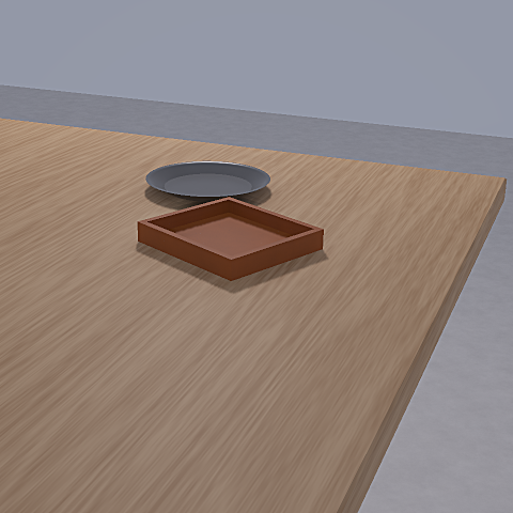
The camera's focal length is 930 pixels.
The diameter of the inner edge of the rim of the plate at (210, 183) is 13.2 cm.
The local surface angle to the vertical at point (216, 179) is 89°.
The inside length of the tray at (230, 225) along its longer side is 11.7 cm.
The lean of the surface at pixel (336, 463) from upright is 90°.
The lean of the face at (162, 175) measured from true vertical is 62°.
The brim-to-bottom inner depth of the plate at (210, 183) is 1.0 cm.
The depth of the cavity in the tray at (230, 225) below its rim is 1.4 cm.
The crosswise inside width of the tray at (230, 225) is 10.4 cm.
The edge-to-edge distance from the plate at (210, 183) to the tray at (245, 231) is 2.5 cm.
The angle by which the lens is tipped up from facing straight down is 69°.
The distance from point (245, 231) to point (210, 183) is 17.1 cm.
